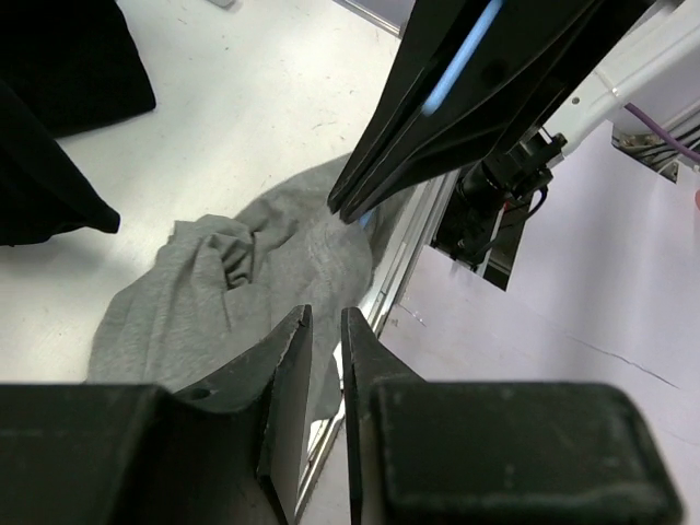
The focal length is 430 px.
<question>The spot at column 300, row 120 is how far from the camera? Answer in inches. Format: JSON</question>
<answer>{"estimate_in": 21.9}</answer>
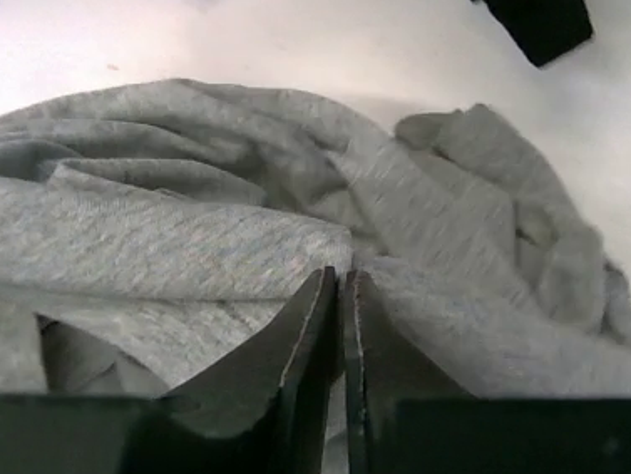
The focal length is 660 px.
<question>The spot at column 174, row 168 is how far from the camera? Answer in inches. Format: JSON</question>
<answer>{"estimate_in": 9.0}</answer>
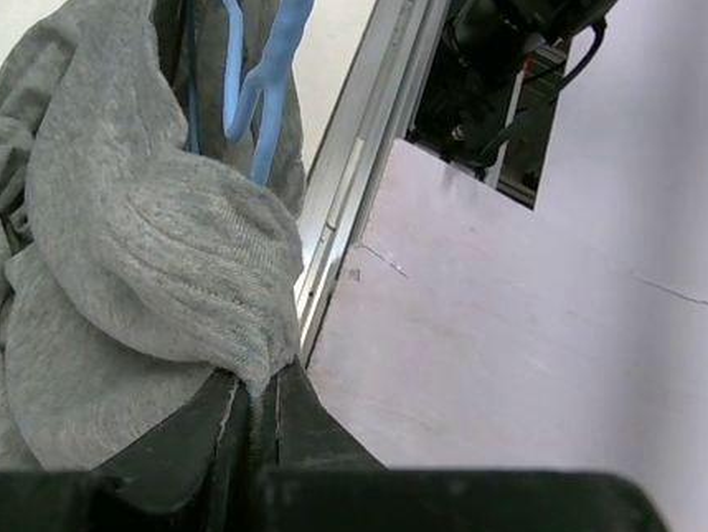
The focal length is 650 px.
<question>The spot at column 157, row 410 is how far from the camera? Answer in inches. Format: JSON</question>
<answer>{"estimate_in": 5.7}</answer>
